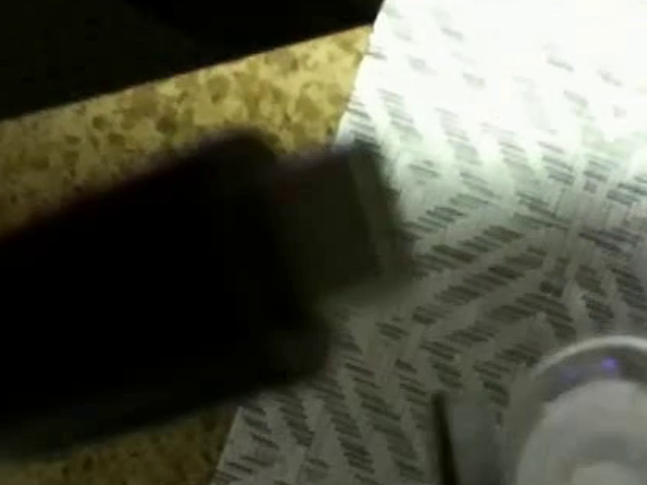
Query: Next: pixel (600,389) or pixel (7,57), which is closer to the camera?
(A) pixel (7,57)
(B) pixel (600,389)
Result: B
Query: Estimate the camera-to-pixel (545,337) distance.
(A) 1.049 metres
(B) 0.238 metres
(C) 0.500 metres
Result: B
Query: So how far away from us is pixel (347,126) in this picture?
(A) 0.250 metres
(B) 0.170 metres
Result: A
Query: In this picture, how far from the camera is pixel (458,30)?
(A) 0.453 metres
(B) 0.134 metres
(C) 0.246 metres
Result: C
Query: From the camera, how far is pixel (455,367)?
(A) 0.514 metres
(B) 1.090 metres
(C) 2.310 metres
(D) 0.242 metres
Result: D
